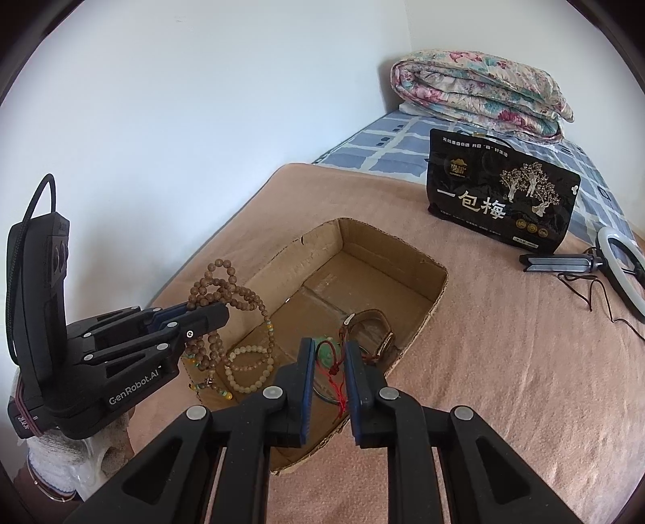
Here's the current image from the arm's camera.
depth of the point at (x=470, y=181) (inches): 12
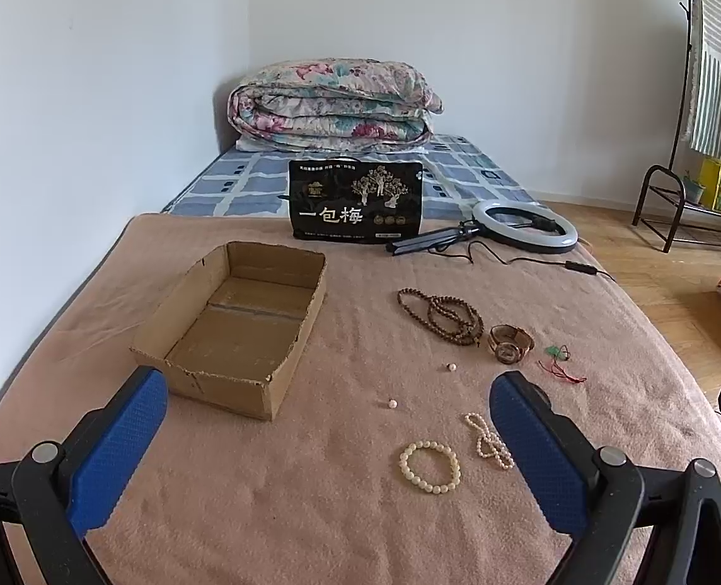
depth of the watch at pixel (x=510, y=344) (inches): 18
